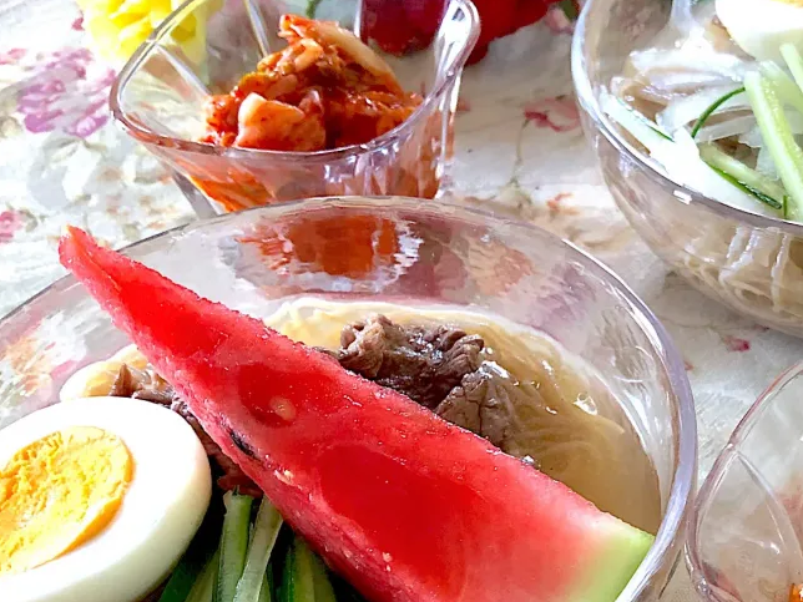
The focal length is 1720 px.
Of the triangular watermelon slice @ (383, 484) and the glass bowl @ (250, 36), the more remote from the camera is the glass bowl.
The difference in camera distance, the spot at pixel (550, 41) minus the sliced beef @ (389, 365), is 0.128m.
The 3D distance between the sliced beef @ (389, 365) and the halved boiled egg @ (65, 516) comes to 0.077m.
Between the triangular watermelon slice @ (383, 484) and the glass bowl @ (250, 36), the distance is 0.206m.
